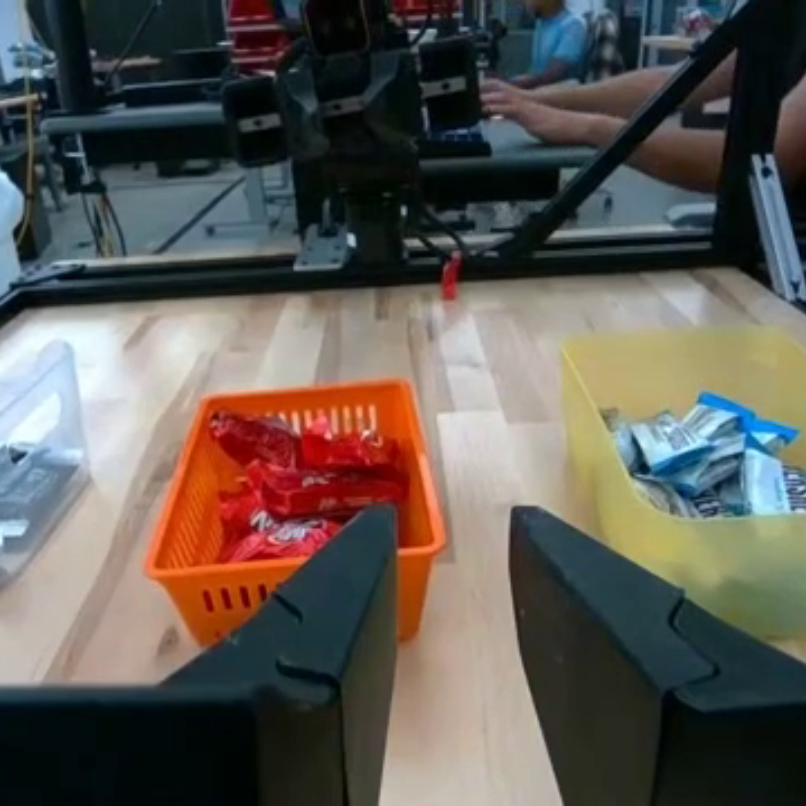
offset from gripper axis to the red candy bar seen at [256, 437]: Left 7.9 cm; down 8.5 cm.
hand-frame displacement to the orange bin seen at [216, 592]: Left 7.5 cm; down 10.1 cm; forward 13.5 cm.
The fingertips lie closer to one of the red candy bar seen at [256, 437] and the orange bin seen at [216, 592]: the orange bin.
